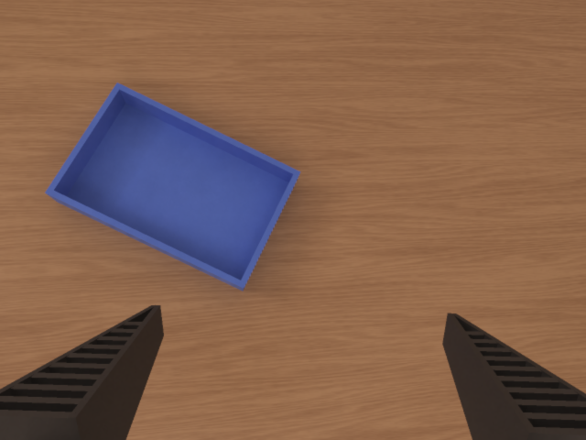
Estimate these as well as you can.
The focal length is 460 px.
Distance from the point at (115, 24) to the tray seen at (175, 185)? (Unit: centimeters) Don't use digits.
fifteen centimetres
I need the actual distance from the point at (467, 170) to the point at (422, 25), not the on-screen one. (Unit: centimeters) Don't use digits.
fourteen centimetres
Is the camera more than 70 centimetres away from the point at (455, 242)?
no
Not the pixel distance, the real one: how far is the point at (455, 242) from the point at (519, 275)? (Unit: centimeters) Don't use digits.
six centimetres
